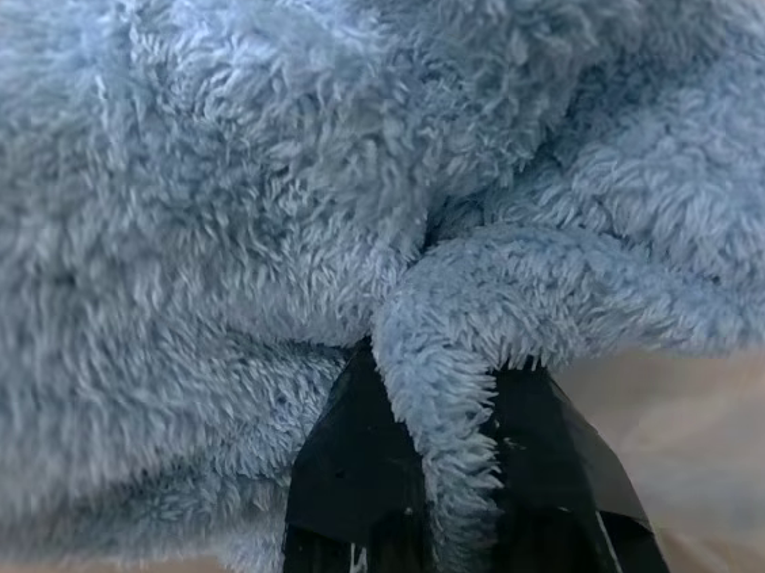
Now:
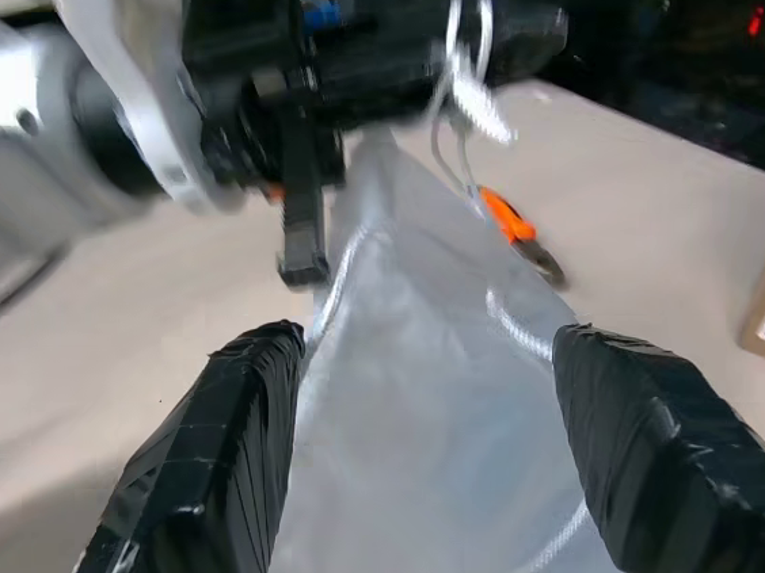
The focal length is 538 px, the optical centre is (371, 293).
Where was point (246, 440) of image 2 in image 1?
on the gripper
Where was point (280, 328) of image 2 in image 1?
on the gripper
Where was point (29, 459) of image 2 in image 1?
out of view
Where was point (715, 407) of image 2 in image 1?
on the gripper
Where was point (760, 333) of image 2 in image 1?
out of view
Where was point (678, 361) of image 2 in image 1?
on the gripper
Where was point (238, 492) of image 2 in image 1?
on the gripper
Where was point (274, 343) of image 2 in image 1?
on the gripper
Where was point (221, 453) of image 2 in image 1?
on the gripper
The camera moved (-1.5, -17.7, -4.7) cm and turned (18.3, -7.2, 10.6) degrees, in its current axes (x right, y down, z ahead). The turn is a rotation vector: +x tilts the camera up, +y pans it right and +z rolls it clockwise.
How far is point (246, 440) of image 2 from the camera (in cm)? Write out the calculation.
Match in image 1: it moves with the camera, so can't triangulate
Estimated depth ≈ 6.5 cm
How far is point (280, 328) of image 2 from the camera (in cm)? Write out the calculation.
Match in image 1: it moves with the camera, so can't triangulate
Estimated depth ≈ 9.5 cm
